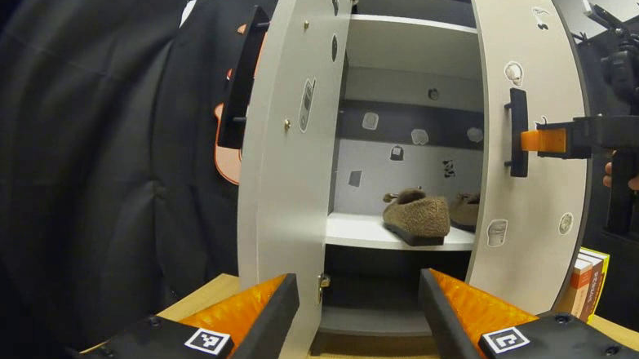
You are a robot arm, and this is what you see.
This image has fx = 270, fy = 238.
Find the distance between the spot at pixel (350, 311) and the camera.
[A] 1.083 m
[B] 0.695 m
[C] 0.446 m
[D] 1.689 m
[C] 0.446 m
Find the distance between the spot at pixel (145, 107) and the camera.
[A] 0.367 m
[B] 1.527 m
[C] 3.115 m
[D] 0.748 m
[D] 0.748 m
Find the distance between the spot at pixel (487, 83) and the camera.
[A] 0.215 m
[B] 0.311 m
[B] 0.311 m
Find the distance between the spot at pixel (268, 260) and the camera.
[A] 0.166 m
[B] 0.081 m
[A] 0.166 m
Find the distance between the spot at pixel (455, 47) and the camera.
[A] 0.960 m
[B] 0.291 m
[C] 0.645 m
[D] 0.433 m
[D] 0.433 m
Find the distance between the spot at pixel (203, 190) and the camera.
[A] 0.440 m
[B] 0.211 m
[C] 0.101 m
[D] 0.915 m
[D] 0.915 m
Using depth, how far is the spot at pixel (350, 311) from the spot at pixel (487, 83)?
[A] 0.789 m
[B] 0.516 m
[B] 0.516 m
